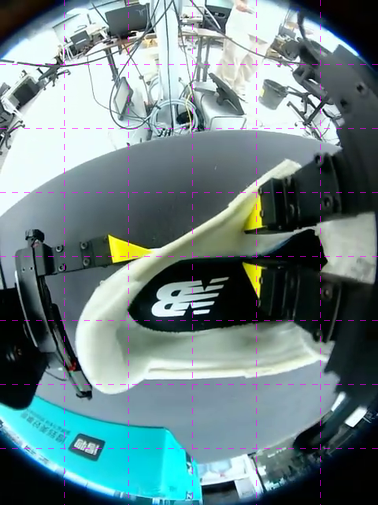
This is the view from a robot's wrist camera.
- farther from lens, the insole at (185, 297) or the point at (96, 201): the point at (96, 201)
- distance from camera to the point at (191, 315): 0.13 m
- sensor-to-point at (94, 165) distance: 0.17 m
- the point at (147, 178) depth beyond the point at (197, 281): 0.04 m
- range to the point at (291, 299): 0.07 m
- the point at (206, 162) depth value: 0.17 m
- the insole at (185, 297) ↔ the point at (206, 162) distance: 0.15 m
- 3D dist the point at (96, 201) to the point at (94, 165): 0.05 m
